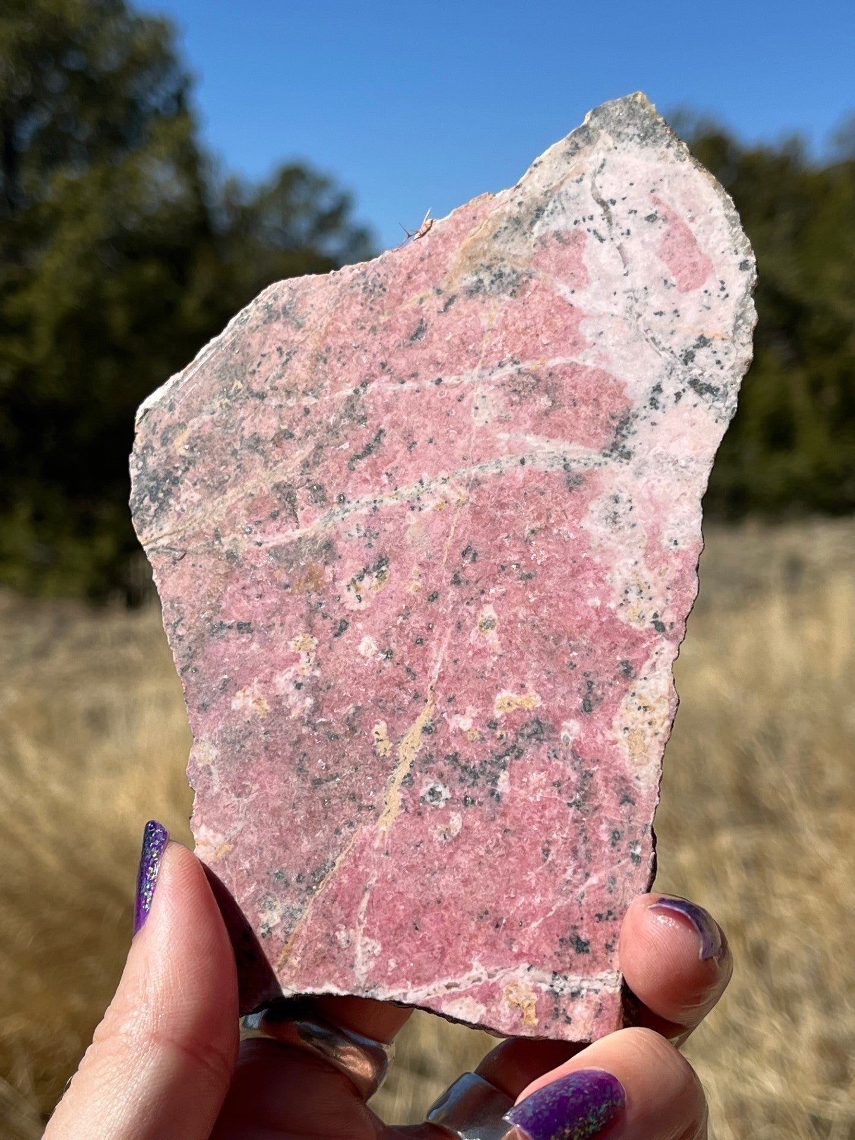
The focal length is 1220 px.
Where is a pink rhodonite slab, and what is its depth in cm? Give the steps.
Position in the image: (455, 582)
Edges: (366, 992), (598, 110)
Apparent span = sqrt((598 - 366)**2 + (992 - 110)**2) = 912 px
Physical span ~ 12.2 cm
Depth = focal length * physical span / apparent span = 1220 * 12.2 / 912 = 16.3 cm
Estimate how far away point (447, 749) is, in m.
0.159
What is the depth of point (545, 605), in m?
0.158
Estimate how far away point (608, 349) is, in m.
0.162
